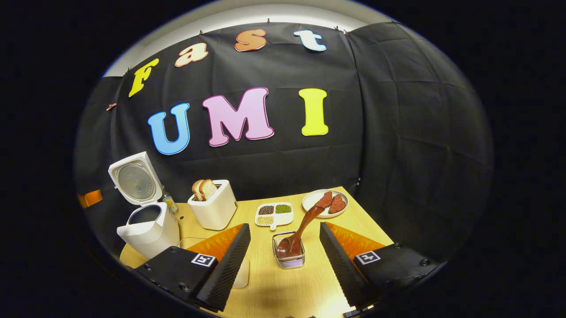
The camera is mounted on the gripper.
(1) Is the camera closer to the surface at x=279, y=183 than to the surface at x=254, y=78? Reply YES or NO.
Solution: NO
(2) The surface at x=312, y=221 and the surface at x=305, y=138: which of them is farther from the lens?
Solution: The surface at x=305, y=138
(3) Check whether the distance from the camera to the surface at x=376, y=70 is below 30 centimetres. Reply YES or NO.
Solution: NO
